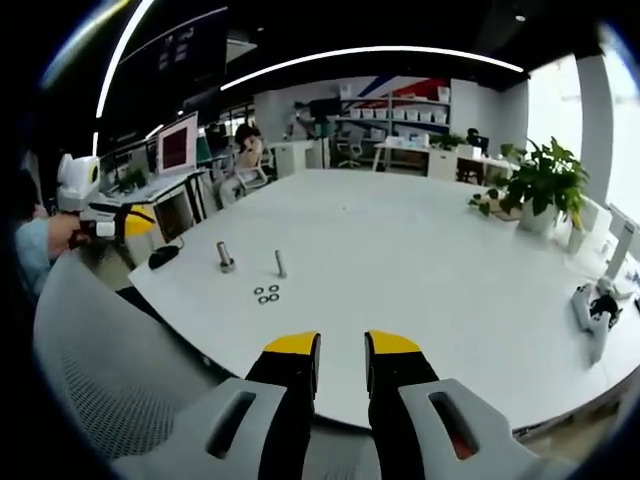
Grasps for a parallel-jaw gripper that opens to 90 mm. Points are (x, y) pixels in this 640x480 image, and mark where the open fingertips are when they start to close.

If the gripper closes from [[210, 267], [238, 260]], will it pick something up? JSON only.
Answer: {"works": false, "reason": "misses"}

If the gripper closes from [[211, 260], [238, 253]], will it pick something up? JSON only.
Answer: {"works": true}

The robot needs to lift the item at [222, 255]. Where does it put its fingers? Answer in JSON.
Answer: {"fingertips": [[213, 260], [234, 250]]}

